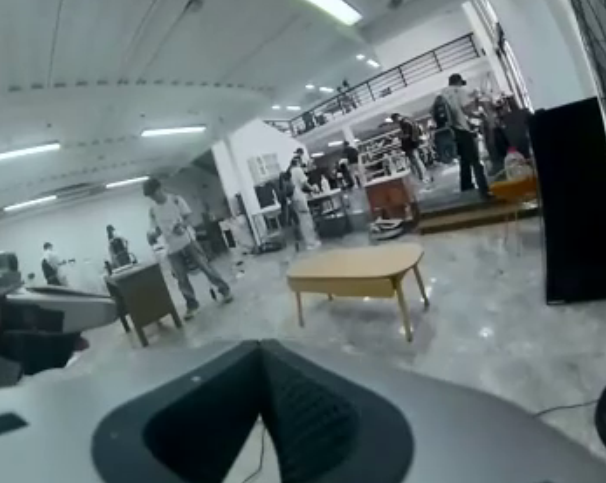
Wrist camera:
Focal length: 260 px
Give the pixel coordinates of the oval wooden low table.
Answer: (355, 271)
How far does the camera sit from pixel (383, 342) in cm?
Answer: 159
